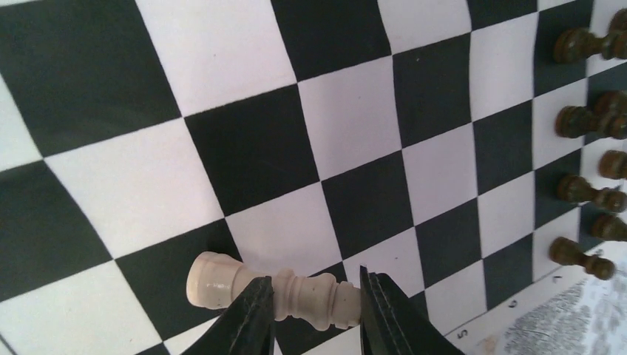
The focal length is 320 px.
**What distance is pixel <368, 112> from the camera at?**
4.7 in.

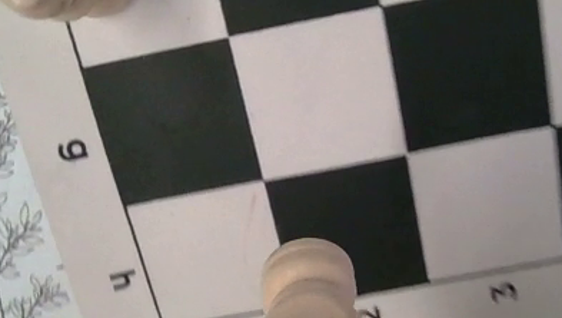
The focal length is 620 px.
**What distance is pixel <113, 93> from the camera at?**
6.1 in.

